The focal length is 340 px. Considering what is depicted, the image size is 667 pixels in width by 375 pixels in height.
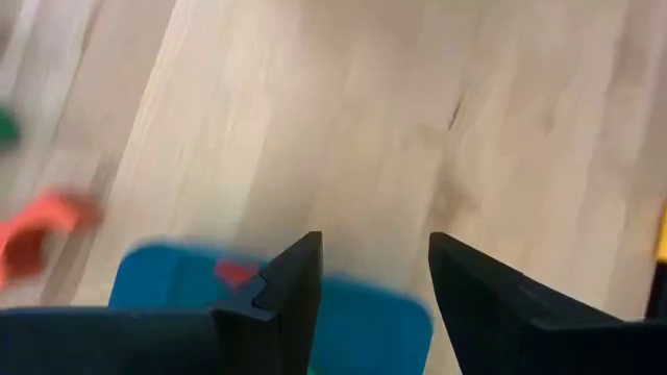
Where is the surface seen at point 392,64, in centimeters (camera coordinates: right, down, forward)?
(4.6, -10.5, 28.0)

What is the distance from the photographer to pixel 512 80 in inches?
11.69

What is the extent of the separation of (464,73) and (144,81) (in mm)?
257

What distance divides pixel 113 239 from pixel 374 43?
25.1 centimetres

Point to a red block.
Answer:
[238,273]

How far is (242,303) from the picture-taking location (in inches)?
2.41

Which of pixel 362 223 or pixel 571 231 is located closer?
pixel 362 223

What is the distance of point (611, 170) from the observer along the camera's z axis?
0.311 meters

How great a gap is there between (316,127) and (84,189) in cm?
17.3

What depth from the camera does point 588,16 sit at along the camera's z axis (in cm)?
31.2

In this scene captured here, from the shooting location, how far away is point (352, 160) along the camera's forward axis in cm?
27.1

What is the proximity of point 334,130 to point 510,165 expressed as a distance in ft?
0.517

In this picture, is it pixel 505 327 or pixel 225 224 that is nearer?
pixel 505 327

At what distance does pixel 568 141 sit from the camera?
0.304 m

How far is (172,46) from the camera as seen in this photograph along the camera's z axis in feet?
0.828

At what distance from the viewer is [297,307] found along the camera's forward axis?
7.1 cm

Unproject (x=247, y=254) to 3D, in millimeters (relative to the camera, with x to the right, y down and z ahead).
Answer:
(-68, 48, 256)

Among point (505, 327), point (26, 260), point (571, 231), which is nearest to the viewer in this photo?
point (505, 327)

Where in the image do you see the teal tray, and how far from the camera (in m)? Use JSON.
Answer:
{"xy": [365, 323], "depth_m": 0.268}
